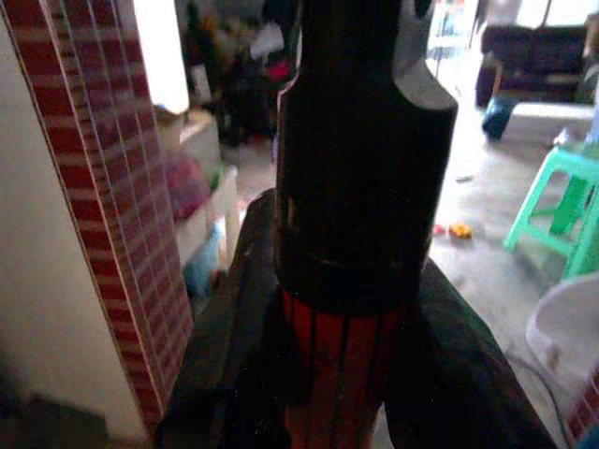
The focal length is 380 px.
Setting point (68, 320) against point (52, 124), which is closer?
point (52, 124)

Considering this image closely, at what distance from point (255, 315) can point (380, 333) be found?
0.066 ft

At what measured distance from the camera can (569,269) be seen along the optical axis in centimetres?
117.5

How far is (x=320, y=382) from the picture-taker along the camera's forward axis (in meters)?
0.067

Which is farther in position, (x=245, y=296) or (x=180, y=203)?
(x=180, y=203)

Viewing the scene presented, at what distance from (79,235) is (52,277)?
0.390 ft

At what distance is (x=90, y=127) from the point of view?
1.581ft

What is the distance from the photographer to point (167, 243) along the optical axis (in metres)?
0.689

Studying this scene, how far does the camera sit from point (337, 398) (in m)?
0.069

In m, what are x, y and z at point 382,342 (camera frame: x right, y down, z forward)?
(0.013, 0.020, 0.062)

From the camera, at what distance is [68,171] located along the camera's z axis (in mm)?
502

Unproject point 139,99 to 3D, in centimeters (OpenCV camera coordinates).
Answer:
(-25.1, -19.3, 58.9)

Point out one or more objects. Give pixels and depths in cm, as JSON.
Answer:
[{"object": "red handle", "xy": [342, 379], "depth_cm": 6.6}]

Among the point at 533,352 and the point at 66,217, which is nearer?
the point at 66,217

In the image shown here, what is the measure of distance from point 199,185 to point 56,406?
1.846 feet

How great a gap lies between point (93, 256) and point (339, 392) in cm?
59.3

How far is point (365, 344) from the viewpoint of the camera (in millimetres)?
62

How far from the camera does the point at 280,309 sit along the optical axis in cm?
6.3
